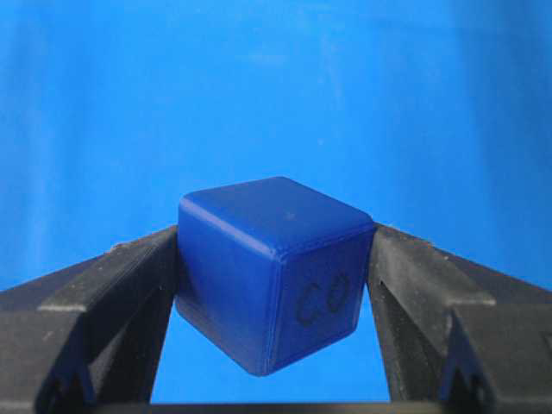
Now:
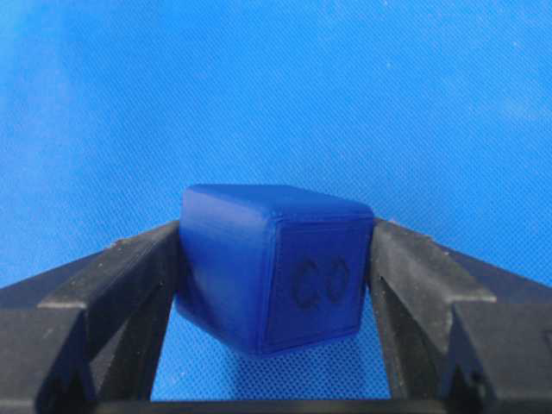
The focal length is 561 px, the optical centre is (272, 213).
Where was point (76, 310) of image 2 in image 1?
on the gripper
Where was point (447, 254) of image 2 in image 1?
on the gripper
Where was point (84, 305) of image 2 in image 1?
on the gripper
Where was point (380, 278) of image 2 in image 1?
on the gripper
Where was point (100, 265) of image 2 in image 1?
on the gripper
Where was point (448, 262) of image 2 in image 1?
on the gripper
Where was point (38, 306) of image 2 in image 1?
on the gripper
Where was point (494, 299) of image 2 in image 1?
on the gripper
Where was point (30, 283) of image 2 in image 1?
on the gripper
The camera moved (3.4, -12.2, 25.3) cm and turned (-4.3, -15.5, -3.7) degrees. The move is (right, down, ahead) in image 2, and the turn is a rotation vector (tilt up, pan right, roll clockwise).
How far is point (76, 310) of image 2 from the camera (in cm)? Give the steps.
Same point in image 1: it moves with the camera, so can't triangulate
Depth ≈ 8.9 cm
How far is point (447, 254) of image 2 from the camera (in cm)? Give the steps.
Same point in image 1: it moves with the camera, so can't triangulate
Depth ≈ 12.0 cm
